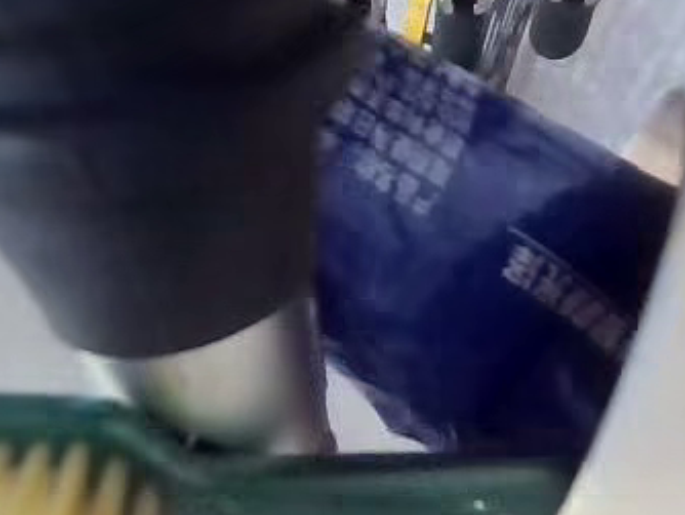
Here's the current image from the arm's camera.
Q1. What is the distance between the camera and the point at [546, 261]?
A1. ~3.6 inches

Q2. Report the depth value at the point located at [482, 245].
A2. ~3.6 inches

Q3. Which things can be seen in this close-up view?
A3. Dark blue printed packet, dark tapered object, green-edged item with pale bristles

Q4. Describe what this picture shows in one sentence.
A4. A blurry close-up shows a dark tapered object beside a dark blue packet with pale printed text, with a green item with cream bristles along the bottom.

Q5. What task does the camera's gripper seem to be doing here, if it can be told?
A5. Unclear, possibly handling cluttered items

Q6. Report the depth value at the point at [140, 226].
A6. ~2.2 inches

